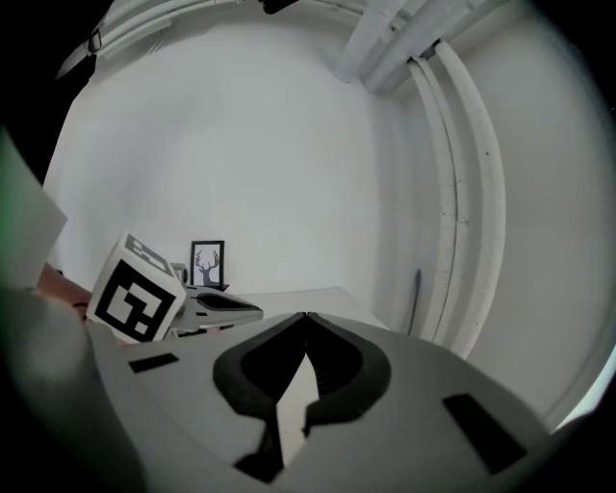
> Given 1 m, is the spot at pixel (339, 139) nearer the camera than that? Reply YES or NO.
YES
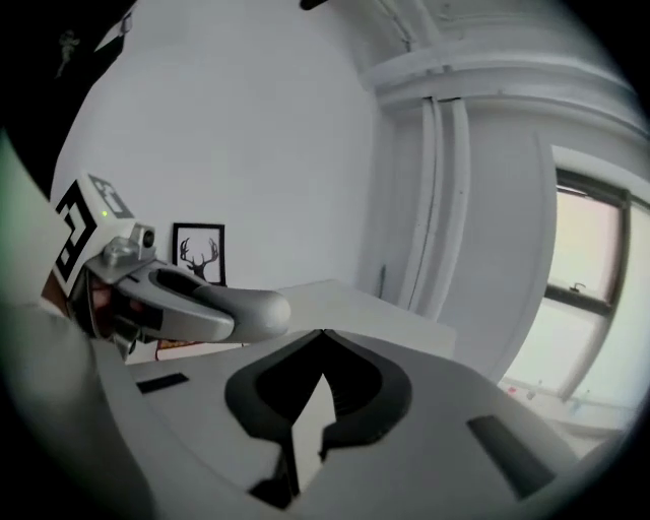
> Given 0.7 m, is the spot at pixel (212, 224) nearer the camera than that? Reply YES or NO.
YES
